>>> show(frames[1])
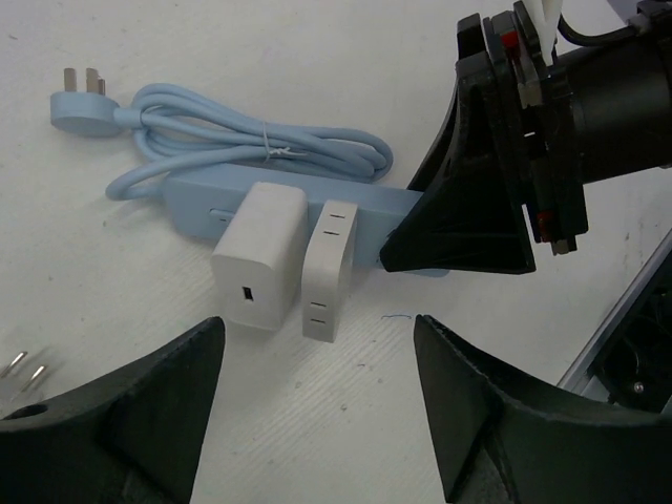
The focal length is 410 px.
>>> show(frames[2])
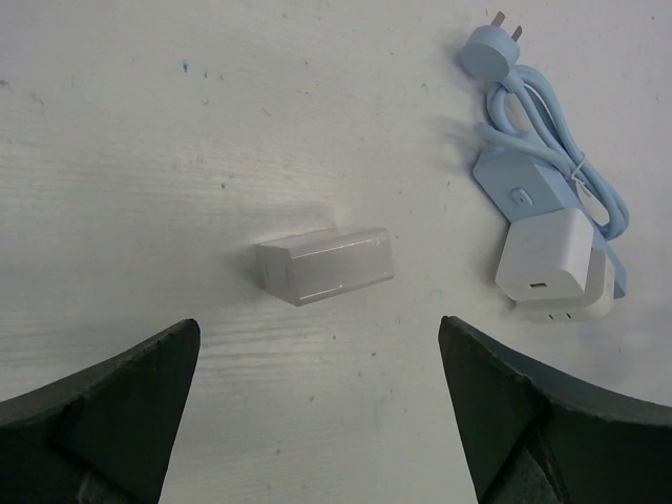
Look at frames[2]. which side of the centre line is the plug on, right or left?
Right.

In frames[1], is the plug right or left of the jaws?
Left.

